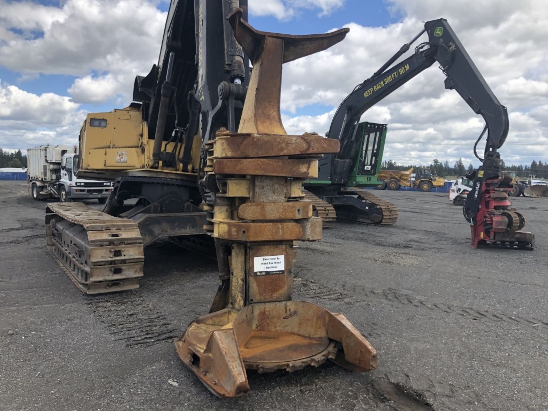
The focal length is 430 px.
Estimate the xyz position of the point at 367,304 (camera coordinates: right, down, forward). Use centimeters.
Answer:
(109, 116, 503)

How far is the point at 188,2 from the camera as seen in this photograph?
242 inches

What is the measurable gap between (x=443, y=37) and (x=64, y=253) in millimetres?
9930

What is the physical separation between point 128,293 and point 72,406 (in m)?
2.64

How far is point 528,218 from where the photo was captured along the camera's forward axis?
55.1 feet

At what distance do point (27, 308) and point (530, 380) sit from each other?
484 cm

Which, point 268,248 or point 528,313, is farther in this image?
point 528,313

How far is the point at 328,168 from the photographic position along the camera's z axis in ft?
43.1

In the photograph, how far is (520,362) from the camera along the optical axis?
11.6ft

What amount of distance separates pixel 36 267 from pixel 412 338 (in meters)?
5.74

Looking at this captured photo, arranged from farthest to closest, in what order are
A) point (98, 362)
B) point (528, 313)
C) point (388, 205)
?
point (388, 205)
point (528, 313)
point (98, 362)

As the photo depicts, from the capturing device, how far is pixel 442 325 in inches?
173

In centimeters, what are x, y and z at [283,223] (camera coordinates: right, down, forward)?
(7, 13, 314)

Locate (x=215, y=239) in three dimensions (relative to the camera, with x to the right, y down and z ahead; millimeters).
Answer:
(-447, 256, 3281)

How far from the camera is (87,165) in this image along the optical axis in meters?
6.97

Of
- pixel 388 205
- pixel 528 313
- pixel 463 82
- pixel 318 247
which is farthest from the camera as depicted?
pixel 388 205

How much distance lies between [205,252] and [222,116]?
129 inches

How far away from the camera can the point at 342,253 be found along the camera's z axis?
27.1 ft

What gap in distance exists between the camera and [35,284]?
5727mm

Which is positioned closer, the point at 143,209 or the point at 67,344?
the point at 67,344

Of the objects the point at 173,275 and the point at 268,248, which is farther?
the point at 173,275

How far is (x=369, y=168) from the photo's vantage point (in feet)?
44.1

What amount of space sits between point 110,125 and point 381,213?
8.29 m
